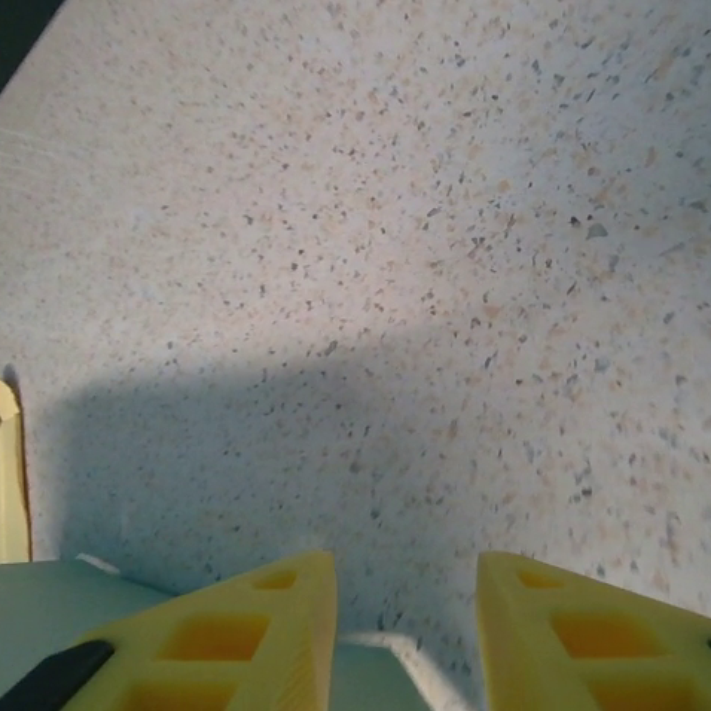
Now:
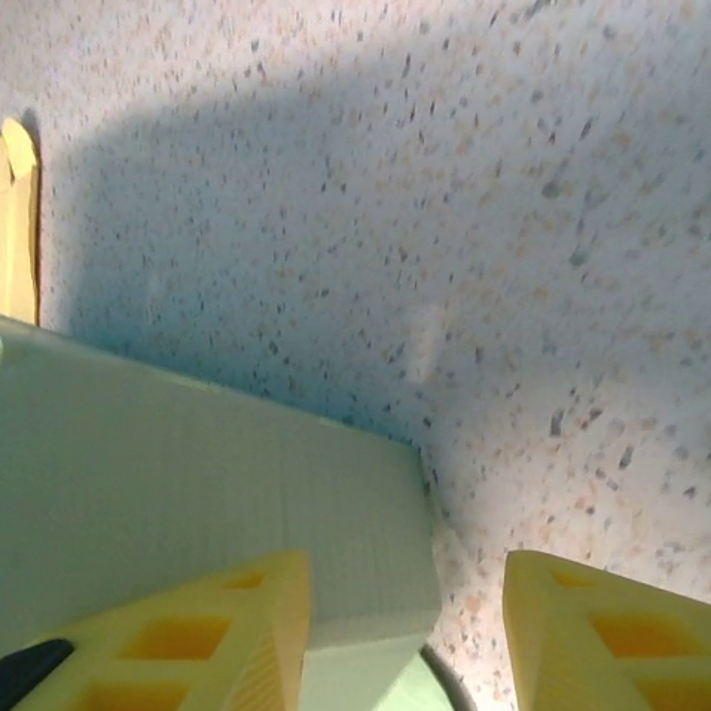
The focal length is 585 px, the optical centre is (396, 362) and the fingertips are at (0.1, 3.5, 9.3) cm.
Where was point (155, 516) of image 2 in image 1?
out of view
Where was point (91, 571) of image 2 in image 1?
out of view
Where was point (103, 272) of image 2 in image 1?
[79, 503]
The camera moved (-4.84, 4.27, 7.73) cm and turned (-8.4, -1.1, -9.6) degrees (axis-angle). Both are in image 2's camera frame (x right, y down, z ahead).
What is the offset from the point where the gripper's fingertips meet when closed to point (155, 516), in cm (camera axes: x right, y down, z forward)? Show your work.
Match in image 1: out of view, so can't triangulate
Depth ≈ 8.8 cm
Right of the camera = (x - centre x) * depth / focal length = (155 - 396) * 8.8 / 585 = -3.6 cm
Down from the camera = (y - centre y) * depth / focal length = (516 - 362) * 8.8 / 585 = 2.3 cm
From the fingertips = (right, down, depth) - fingertips = (-3.6, 2.3, 8.8) - (0.1, 3.5, 9.3) = (-3.7, -1.2, -0.5) cm
Between the fingers? maybe
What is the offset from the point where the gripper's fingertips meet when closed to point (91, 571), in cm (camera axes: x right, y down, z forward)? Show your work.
Match in image 1: out of view, so can't triangulate
Depth ≈ 7.8 cm
Right of the camera = (x - centre x) * depth / focal length = (91 - 396) * 7.8 / 585 = -4.1 cm
Down from the camera = (y - centre y) * depth / focal length = (571 - 362) * 7.8 / 585 = 2.8 cm
From the fingertips = (right, down, depth) - fingertips = (-4.1, 2.8, 7.8) - (0.1, 3.5, 9.3) = (-4.2, -0.7, -1.5) cm
Between the fingers? maybe
